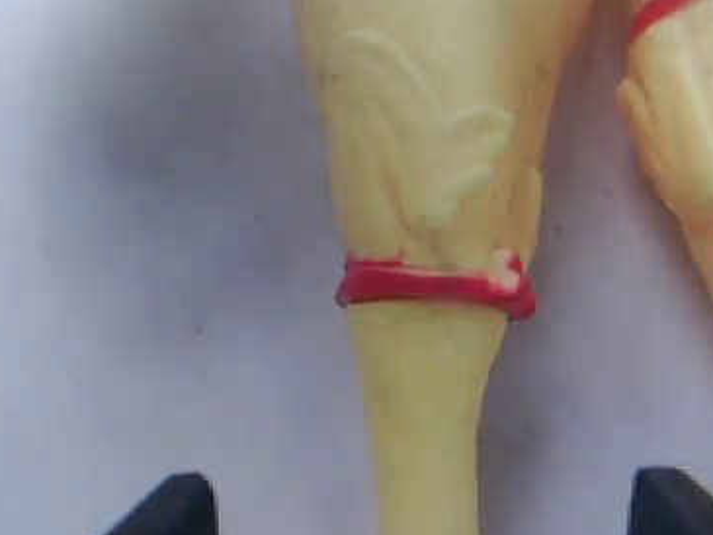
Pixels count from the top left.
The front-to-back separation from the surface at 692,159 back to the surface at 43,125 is 7.5 cm.
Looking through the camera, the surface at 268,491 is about 28.6 cm away.
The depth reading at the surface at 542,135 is 26.8 cm.
